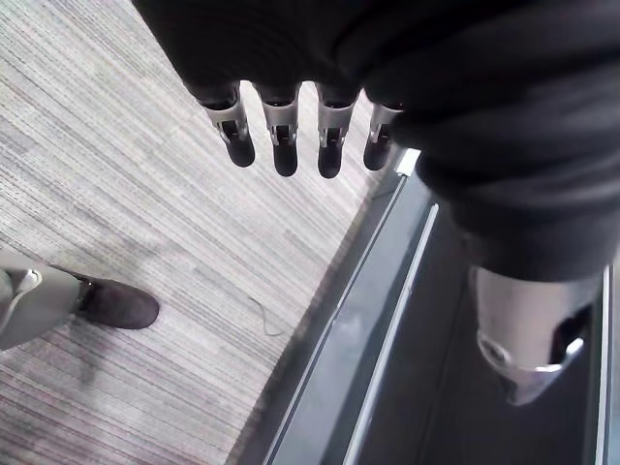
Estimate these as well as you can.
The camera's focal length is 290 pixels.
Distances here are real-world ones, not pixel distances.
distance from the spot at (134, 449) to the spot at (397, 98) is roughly 63.2 cm
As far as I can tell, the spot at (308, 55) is 7.0 cm from the camera.
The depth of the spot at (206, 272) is 58.4 cm.
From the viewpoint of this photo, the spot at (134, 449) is 47.2 cm away.
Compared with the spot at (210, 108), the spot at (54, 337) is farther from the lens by 32.9 cm.
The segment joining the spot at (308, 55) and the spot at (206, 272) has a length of 56.9 cm.
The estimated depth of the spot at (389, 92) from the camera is 6.1 cm.
